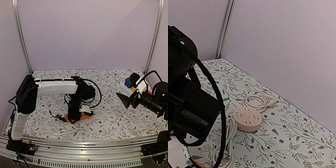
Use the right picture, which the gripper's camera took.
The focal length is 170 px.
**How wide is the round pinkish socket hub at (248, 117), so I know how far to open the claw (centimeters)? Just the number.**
9.3

